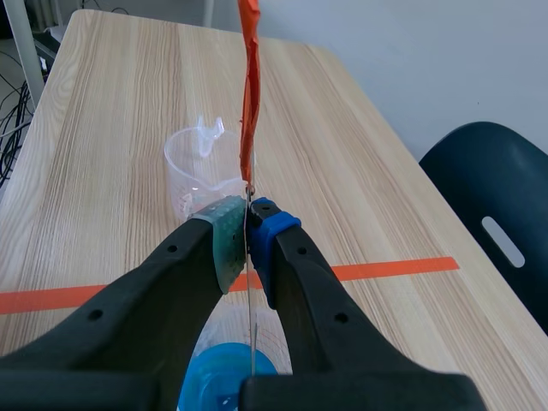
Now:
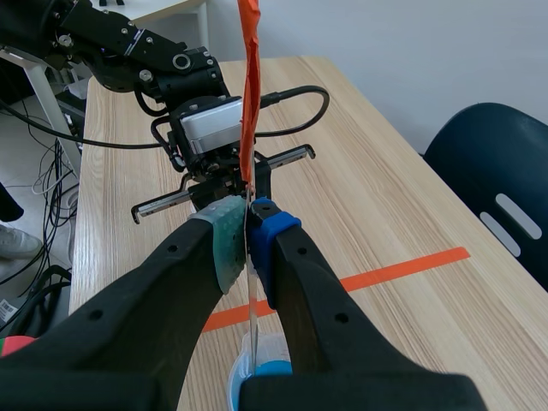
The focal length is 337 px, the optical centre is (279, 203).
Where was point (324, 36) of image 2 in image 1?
[332, 34]
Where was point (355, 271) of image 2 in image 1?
[338, 261]
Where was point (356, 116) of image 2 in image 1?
[356, 110]
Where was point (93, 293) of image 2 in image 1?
[23, 231]
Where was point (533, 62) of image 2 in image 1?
[532, 98]
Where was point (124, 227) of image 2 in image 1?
[80, 166]
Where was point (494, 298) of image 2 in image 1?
[480, 315]
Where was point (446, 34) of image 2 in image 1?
[454, 55]
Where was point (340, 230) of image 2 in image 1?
[326, 217]
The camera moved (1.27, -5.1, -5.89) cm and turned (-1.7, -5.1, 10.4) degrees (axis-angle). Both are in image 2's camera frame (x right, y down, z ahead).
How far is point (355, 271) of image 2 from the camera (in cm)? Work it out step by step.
Match in image 1: (338, 261)
Lens distortion: small
Corrected for the turn = (338, 261) rotated by (1.7, 5.1, -10.4) degrees = (378, 237)
Parallax in y = 237 - 271 = -34 px
Pixels from centre = 237 - 203 = 34 px
Depth = (focal length * move down - pixels from centre * move ahead) / parallax = (337 * (-5.1) - 34 * (-5.89)) / (-34) = (-1718.7 - (-200.26)) / (-34) = -1518.44 / (-34) = 44.7 cm
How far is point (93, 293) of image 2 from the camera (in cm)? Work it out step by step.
Match in image 1: (23, 231)
Lens distortion: small
Corrected for the turn = (23, 231) rotated by (1.7, 5.1, -10.4) degrees = (76, 260)
Parallax in y = 260 - 293 = -33 px
Pixels from centre = 260 - 203 = 57 px
Depth = (focal length * move down - pixels from centre * move ahead) / parallax = (337 * (-5.1) - 57 * (-5.89)) / (-33) = (-1718.7 - (-335.73)) / (-33) = -1382.97 / (-33) = 41.9 cm
